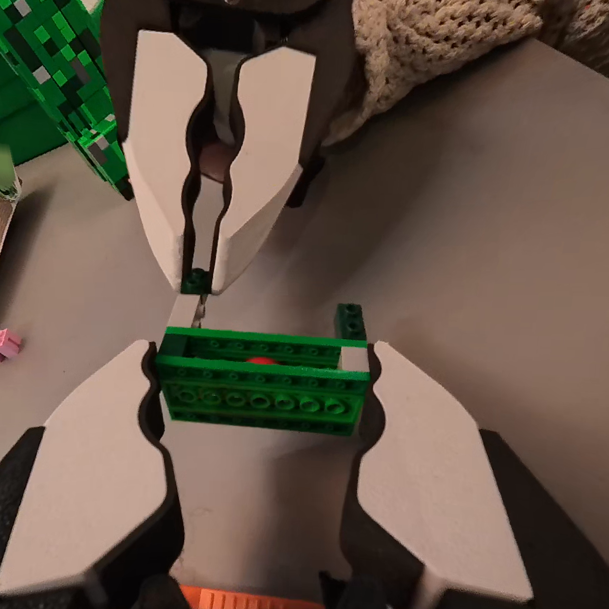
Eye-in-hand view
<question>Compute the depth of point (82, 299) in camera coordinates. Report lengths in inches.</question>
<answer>10.9 inches</answer>
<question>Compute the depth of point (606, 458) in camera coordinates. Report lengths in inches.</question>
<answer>5.0 inches</answer>
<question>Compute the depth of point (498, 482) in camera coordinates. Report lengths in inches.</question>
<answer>3.0 inches</answer>
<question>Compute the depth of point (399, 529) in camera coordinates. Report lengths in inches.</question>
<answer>2.5 inches</answer>
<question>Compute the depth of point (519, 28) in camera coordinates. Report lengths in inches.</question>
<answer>10.8 inches</answer>
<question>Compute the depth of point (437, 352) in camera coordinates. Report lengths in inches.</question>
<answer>6.6 inches</answer>
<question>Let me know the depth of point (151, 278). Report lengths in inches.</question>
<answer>10.5 inches</answer>
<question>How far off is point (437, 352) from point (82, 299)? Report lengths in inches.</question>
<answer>9.6 inches</answer>
